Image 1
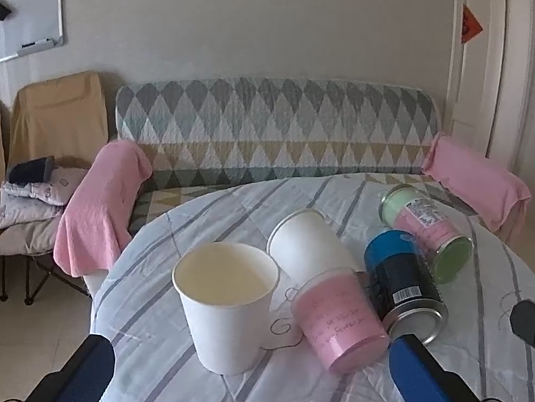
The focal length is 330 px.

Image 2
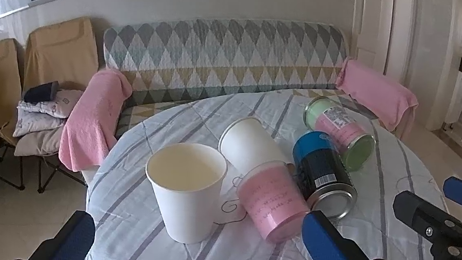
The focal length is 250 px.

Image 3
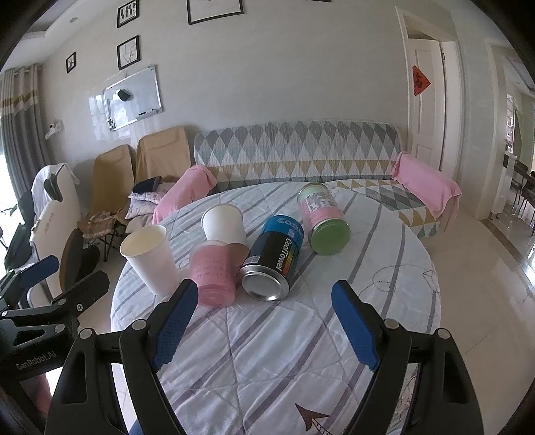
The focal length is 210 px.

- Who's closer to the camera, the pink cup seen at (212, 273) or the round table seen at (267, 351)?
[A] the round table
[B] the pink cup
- A
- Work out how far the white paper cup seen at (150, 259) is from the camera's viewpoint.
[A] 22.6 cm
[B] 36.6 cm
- A
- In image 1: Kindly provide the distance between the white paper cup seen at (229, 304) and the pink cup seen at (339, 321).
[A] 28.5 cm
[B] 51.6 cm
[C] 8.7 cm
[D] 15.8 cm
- C
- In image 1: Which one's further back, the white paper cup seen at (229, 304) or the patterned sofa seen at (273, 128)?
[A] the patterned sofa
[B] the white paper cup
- A
